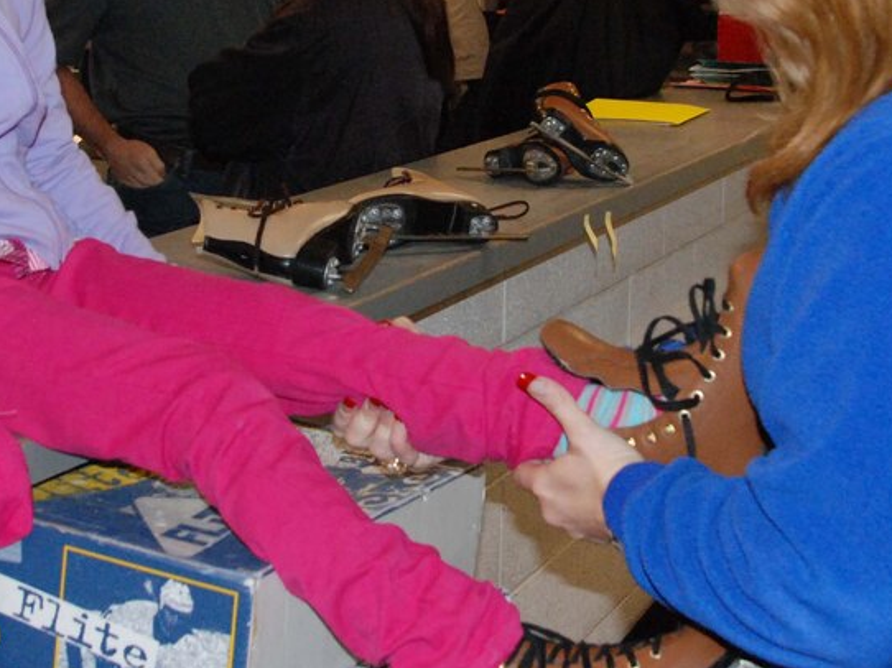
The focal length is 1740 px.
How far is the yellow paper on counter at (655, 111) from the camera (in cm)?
427.3
